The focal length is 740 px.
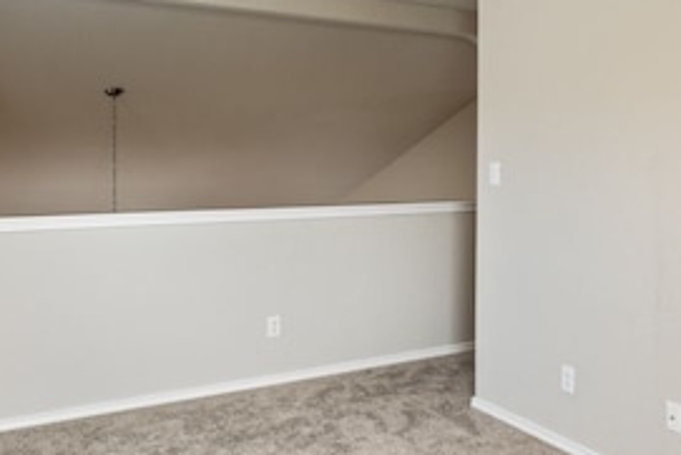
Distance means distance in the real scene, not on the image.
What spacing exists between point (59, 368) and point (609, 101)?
294cm

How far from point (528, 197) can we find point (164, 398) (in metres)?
2.19

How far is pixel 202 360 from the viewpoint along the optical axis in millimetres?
4230

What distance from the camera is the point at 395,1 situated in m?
4.49

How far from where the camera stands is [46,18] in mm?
4382

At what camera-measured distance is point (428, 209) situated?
4757 millimetres

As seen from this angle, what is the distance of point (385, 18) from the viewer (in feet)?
14.7

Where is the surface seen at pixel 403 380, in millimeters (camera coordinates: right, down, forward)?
(384, 879, 4392)

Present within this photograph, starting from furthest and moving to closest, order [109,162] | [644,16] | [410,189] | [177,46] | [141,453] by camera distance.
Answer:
[410,189]
[109,162]
[177,46]
[141,453]
[644,16]

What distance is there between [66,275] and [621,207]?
2696mm

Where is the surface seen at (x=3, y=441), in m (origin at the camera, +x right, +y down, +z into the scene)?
(-1.52, 0.96, 3.68)

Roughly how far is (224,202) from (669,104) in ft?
15.0

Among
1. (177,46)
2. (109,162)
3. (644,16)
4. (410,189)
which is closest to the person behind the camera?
(644,16)

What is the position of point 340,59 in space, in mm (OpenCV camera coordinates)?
(15, -1221, 5297)

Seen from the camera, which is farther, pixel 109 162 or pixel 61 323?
pixel 109 162

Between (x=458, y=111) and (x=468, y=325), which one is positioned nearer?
(x=468, y=325)

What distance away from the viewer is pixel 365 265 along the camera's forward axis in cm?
461

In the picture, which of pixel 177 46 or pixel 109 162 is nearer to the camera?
pixel 177 46

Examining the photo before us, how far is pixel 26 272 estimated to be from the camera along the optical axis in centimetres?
382

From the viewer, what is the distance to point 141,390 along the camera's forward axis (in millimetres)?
4105

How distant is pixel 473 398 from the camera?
157 inches

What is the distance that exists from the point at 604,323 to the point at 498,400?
2.91ft

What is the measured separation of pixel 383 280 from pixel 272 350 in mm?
800
